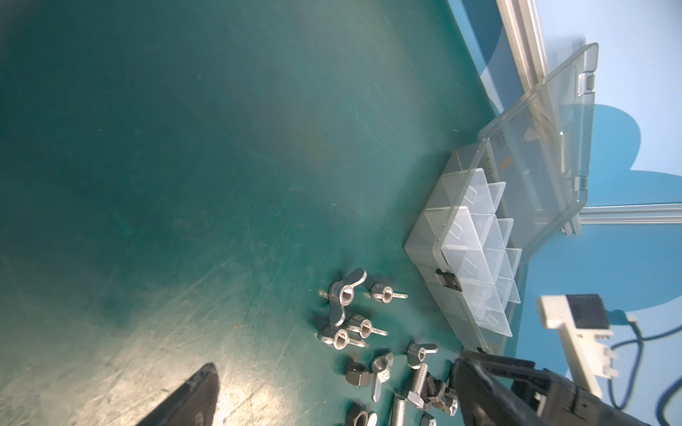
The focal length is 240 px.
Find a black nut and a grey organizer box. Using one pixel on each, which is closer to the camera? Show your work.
Black nut: pixel (356, 370), depth ≈ 23.3 cm
Grey organizer box: pixel (531, 149), depth ≈ 39.8 cm
Depths: 23.3 < 39.8
Closer: black nut
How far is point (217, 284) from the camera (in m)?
0.159
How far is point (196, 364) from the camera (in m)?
0.153
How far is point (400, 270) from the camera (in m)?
0.290
